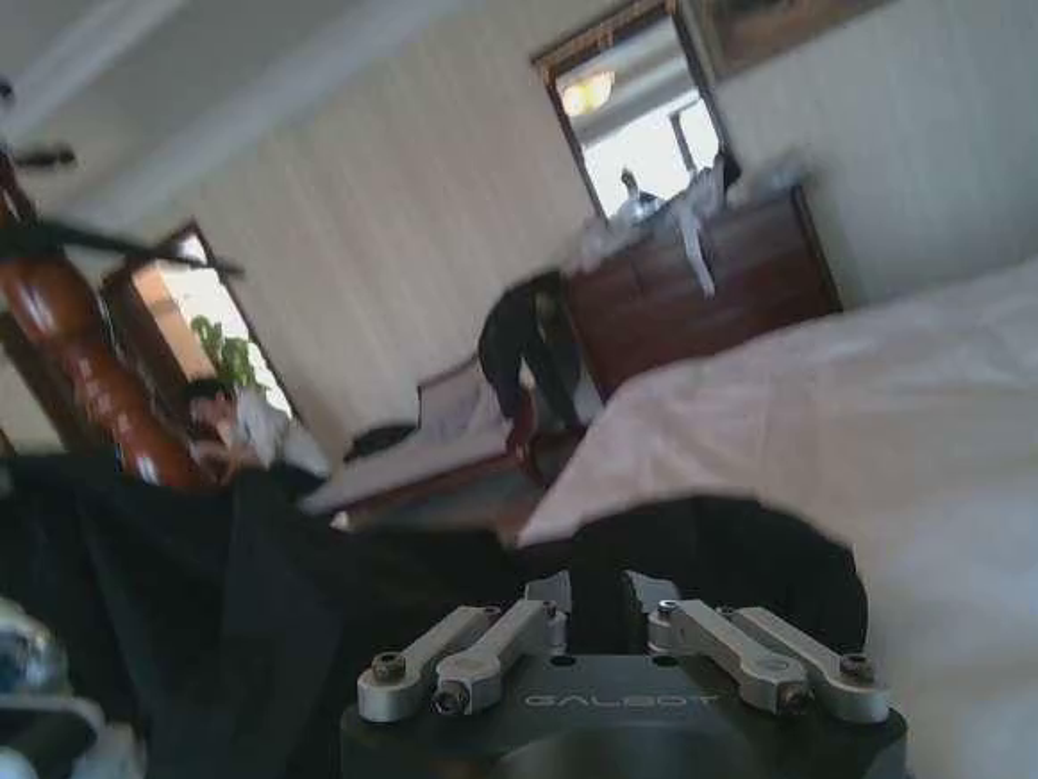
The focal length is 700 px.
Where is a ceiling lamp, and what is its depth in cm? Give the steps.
Position in the image: (590, 93)
Edges: (562, 105), (614, 85)
Apparent size = √((614 − 562)² + (105 − 85)²) = 56 px
Real size ≈ 26.1 cm
Depth = focal length × real size ÷ apparent size = 700 × 26.1 ÷ 56 = 326.2 cm
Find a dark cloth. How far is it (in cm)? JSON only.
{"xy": [510, 338], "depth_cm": 305.5}
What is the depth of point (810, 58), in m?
3.06
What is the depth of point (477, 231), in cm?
378.3
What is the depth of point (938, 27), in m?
2.89
